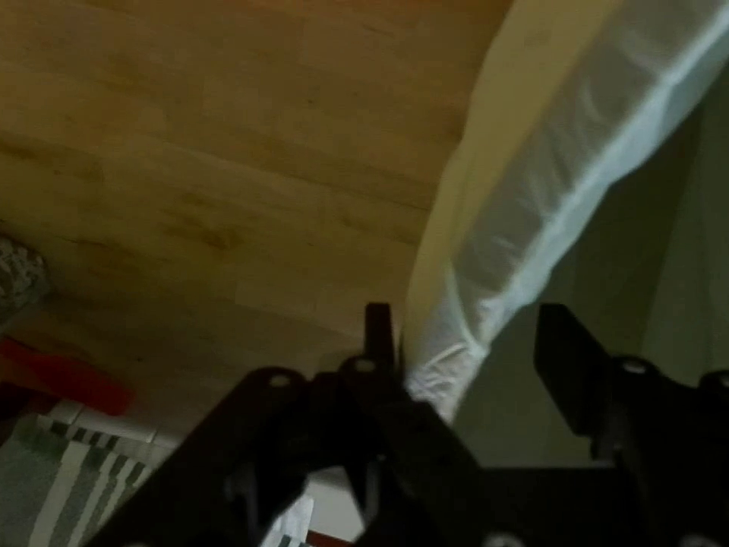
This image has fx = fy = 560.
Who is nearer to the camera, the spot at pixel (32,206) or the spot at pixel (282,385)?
the spot at pixel (282,385)
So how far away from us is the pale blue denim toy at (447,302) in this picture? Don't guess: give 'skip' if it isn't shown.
skip
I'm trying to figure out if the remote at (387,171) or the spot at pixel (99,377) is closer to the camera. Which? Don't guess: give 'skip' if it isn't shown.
skip
